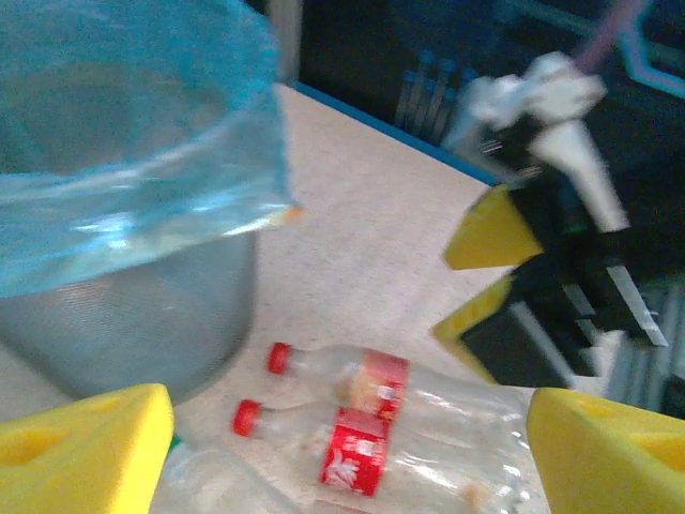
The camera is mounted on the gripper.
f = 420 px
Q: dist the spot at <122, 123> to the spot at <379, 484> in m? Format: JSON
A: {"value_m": 0.393}
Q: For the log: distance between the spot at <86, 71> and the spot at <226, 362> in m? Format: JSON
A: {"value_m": 0.289}
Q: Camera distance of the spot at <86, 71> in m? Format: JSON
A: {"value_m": 0.356}
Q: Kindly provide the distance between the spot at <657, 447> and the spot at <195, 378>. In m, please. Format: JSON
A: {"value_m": 0.369}
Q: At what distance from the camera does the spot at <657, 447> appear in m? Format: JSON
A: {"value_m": 0.069}
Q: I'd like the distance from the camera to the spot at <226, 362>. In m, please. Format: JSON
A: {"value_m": 0.404}
